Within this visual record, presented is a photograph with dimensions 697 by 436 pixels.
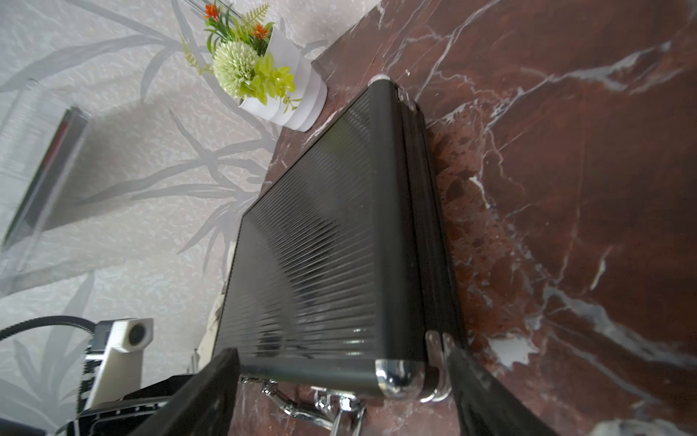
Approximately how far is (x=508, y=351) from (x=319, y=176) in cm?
17.6

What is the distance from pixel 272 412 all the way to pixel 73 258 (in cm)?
51.1

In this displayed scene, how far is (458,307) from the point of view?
148 millimetres

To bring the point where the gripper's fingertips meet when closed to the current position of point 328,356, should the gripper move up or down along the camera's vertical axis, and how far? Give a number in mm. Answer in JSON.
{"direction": "down", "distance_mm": 21}

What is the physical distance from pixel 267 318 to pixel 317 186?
0.379ft

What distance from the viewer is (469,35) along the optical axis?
0.706ft

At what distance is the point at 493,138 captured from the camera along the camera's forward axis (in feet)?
0.561

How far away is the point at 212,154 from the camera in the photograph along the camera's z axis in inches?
23.23

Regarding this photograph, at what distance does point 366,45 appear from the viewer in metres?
0.368

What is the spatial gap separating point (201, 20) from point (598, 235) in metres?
0.739

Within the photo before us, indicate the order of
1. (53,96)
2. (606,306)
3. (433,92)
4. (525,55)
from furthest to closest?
(53,96)
(433,92)
(525,55)
(606,306)

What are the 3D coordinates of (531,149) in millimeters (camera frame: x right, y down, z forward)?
(117, -40, 150)

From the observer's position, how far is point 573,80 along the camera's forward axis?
14.3 cm

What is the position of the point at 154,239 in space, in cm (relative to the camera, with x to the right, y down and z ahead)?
(-41.8, 4.2, 55.0)

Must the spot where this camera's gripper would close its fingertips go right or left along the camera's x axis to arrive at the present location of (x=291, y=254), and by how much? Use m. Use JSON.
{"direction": "left", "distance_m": 0.044}

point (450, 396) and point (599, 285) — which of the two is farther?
point (450, 396)

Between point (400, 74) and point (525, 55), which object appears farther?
point (400, 74)

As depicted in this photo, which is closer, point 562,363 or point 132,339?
point 562,363

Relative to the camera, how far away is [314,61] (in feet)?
1.798

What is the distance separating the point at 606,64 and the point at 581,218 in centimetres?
8.3

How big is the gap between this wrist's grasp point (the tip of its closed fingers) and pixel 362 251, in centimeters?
6.0

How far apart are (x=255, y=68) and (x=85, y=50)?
40.5 centimetres

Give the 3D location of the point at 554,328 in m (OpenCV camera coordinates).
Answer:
(0.104, 0.050, 0.119)

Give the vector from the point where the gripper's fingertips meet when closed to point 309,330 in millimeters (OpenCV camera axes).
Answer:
(-21, 17, 65)

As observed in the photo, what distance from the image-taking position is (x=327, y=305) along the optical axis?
0.505ft

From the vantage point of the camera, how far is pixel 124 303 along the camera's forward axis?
1.755 ft

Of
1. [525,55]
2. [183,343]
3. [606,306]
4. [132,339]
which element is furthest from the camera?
[183,343]
